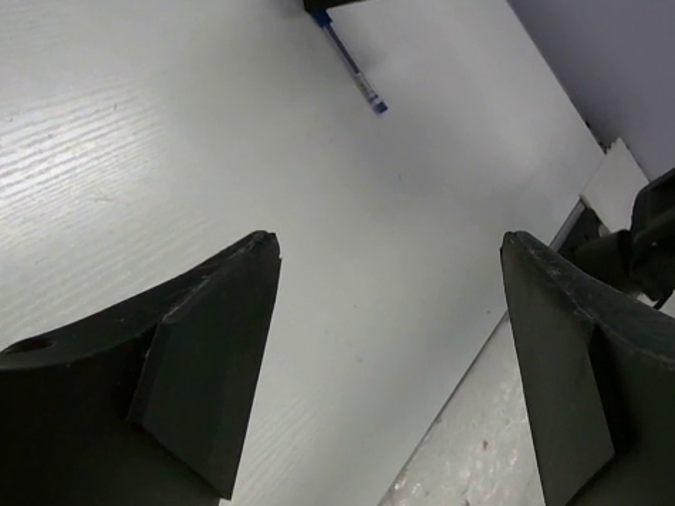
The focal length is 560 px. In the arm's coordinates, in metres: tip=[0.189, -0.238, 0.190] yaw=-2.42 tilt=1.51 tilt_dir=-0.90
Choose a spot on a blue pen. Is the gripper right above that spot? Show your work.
Blue pen: at (323, 19)
Where the gripper would land: (155, 380)
Error right in the picture ~ 0.055 m
Error up in the picture ~ 0.287 m
Picture right, in the arm's axes = (cos(yaw), sin(yaw)) = (cos(-2.42), sin(-2.42)) = (-0.751, -0.661)
Picture up, in the arm's axes = (-sin(yaw), cos(yaw)) = (0.661, -0.751)
Move = error right * picture right + error up * picture up = 0.055 * (-0.751, -0.661) + 0.287 * (0.661, -0.751) = (0.148, -0.252) m
New position = tip + move = (0.189, -0.238) + (0.148, -0.252) = (0.337, -0.490) m
Length of the move = sqrt(0.148**2 + (-0.252)**2) = 0.292 m
Lined up (within 0.02 m)? 0.292 >= 0.02, so no
